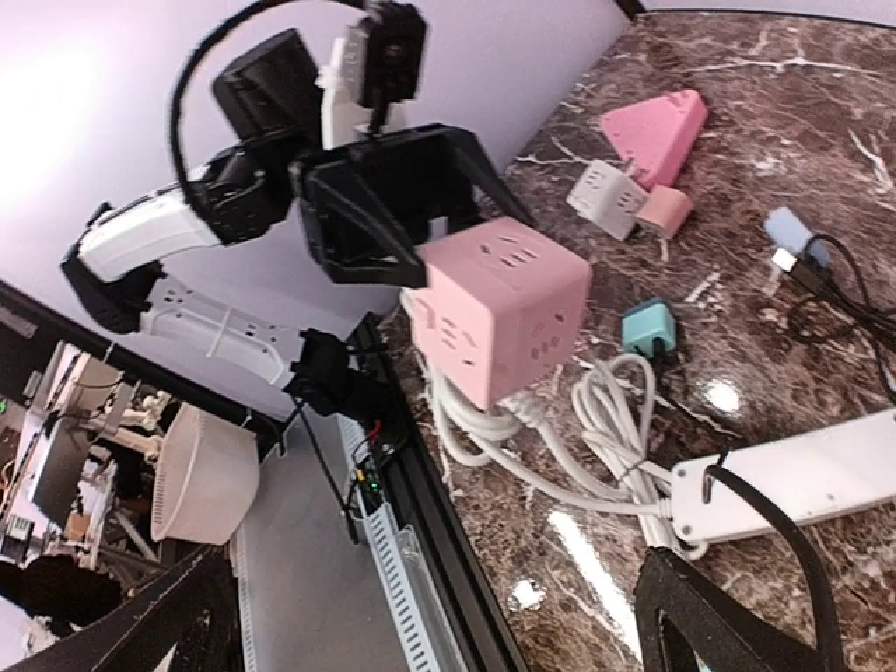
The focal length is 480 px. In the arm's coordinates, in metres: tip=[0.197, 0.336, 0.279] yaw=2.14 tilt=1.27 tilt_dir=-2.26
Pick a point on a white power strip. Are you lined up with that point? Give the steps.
White power strip: pixel (832, 472)
Where the gripper would land if it went straight down: (730, 602)
Gap right in the picture: about 0.088 m
Gap up in the picture: about 0.048 m
Picture right, in the arm's axes = (cos(yaw), sin(yaw)) = (cos(2.14), sin(2.14)) = (-0.539, 0.842)
Picture up, in the arm's axes = (-sin(yaw), cos(yaw)) = (-0.842, -0.539)
Move = gap right * picture right + gap up * picture up = 0.088 * (-0.539, 0.842) + 0.048 * (-0.842, -0.539) = (-0.088, 0.048) m
Target = tip + move = (0.197, 0.336) + (-0.088, 0.048) = (0.109, 0.384) m
Length of the move = sqrt((-0.088)^2 + 0.048^2) = 0.100 m
Lined up (within 0.02 m)? 0.100 >= 0.02, so no
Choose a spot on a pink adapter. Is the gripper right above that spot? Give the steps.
Pink adapter: pixel (496, 318)
Where the gripper would land if it went straight down: (730, 602)
Gap right in the picture: about -0.006 m
Gap up in the picture: about 0.101 m
Picture right, in the arm's axes = (cos(yaw), sin(yaw)) = (cos(2.14), sin(2.14)) = (-0.539, 0.842)
Picture up, in the arm's axes = (-sin(yaw), cos(yaw)) = (-0.842, -0.539)
Move = gap right * picture right + gap up * picture up = -0.006 * (-0.539, 0.842) + 0.101 * (-0.842, -0.539) = (-0.082, -0.059) m
Target = tip + move = (0.197, 0.336) + (-0.082, -0.059) = (0.115, 0.277) m
Length of the move = sqrt((-0.082)^2 + (-0.059)^2) = 0.101 m
Lined up (within 0.02 m)? 0.101 >= 0.02, so no
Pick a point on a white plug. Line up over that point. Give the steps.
White plug: pixel (605, 196)
Where the gripper would land if it went straight down: (730, 602)
Gap right in the picture: about 0.015 m, ignoring height (the point only appears left of the landing spot because of the viewpoint)
Gap up in the picture: about 0.356 m
Picture right, in the arm's axes = (cos(yaw), sin(yaw)) = (cos(2.14), sin(2.14)) = (-0.539, 0.842)
Picture up, in the arm's axes = (-sin(yaw), cos(yaw)) = (-0.842, -0.539)
Move = gap right * picture right + gap up * picture up = 0.015 * (-0.539, 0.842) + 0.356 * (-0.842, -0.539) = (-0.308, -0.179) m
Target = tip + move = (0.197, 0.336) + (-0.308, -0.179) = (-0.111, 0.157) m
Length of the move = sqrt((-0.308)^2 + (-0.179)^2) = 0.356 m
Lined up already (within 0.02 m)? 0.356 >= 0.02, so no
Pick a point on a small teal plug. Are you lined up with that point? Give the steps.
Small teal plug: pixel (648, 322)
Where the gripper would land if it went straight down: (730, 602)
Gap right in the picture: about 0.000 m
Gap up in the picture: about 0.228 m
Picture right, in the arm's axes = (cos(yaw), sin(yaw)) = (cos(2.14), sin(2.14)) = (-0.539, 0.842)
Picture up, in the arm's axes = (-sin(yaw), cos(yaw)) = (-0.842, -0.539)
Move = gap right * picture right + gap up * picture up = 0.000 * (-0.539, 0.842) + 0.228 * (-0.842, -0.539) = (-0.192, -0.123) m
Target = tip + move = (0.197, 0.336) + (-0.192, -0.123) = (0.005, 0.213) m
Length of the move = sqrt((-0.192)^2 + (-0.123)^2) = 0.228 m
Lined up (within 0.02 m)? 0.228 >= 0.02, so no
